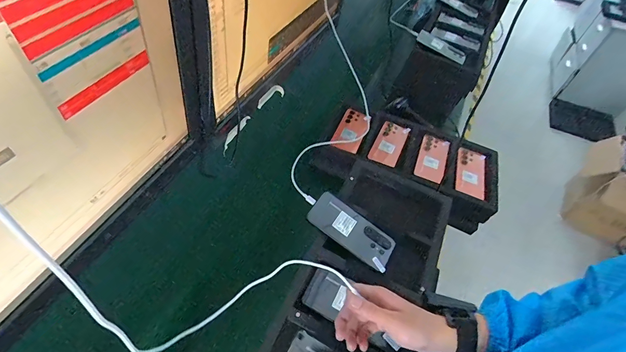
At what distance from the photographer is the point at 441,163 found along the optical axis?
878 millimetres

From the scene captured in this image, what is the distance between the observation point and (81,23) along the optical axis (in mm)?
180

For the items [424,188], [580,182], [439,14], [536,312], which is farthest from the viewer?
[580,182]

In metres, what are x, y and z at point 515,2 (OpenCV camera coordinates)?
(0.767, -0.658, 1.236)

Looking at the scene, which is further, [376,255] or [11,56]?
[376,255]

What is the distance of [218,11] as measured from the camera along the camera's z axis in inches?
11.34

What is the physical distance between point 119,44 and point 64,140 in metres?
0.071

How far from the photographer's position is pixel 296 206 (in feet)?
2.009

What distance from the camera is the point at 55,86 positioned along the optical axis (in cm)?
18.5

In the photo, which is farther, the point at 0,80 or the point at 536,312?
the point at 536,312

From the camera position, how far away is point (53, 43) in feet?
0.563

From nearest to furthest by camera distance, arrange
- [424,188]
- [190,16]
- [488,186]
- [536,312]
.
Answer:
[190,16] → [536,312] → [424,188] → [488,186]

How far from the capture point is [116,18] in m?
0.198

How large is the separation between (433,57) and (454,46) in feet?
0.247

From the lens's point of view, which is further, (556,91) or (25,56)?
(556,91)

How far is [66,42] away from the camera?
0.583 ft

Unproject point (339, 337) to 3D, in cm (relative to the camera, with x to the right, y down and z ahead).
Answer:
(3.4, 21.2, 42.8)

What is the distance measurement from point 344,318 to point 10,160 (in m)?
0.390

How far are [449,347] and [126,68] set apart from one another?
43.3 cm

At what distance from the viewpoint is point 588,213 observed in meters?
1.364

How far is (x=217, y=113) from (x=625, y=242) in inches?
68.84

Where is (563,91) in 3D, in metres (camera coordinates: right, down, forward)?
(1.367, -0.460, 1.779)

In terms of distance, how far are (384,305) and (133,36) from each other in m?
0.391
